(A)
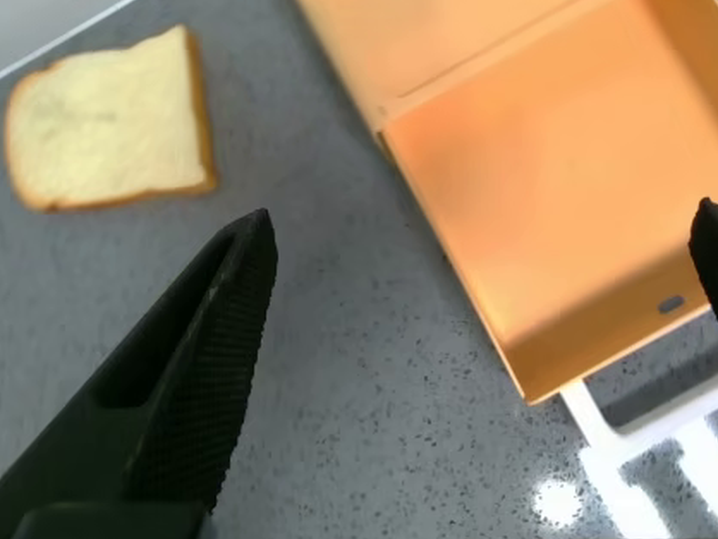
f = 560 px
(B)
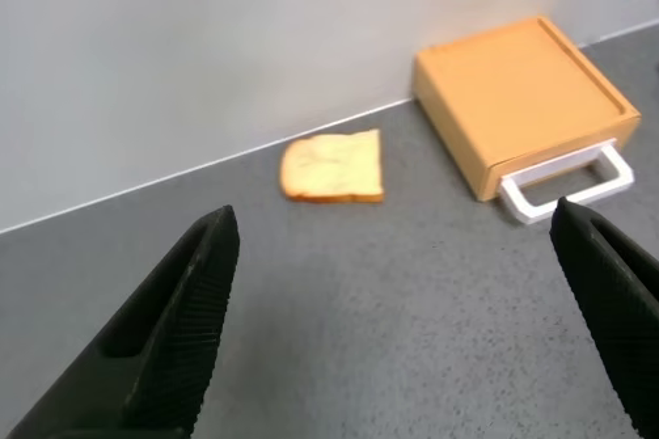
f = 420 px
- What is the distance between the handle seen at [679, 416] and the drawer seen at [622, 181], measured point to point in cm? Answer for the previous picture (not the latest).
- 14.4 cm
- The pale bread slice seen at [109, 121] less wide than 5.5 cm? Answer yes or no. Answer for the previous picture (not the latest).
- no
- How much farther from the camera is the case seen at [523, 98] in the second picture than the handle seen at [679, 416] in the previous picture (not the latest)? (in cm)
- 21.0 cm
